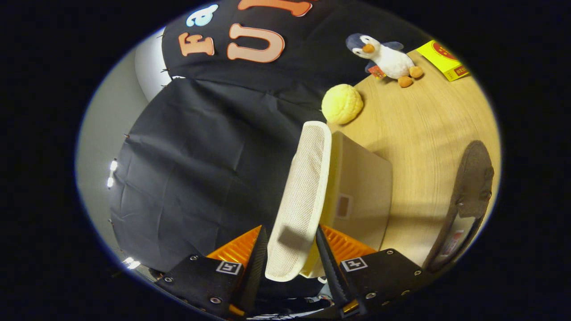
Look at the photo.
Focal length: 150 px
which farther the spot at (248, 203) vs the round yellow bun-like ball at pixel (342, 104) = spot at (248, 203)
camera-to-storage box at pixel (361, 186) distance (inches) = 8.1
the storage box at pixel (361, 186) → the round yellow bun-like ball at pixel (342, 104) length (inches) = 13.7
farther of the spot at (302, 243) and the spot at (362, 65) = spot at (362, 65)
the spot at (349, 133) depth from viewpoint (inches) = 19.0
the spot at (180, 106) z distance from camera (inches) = 29.5
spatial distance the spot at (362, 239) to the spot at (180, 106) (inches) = 48.6
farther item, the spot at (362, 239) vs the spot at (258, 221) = spot at (258, 221)
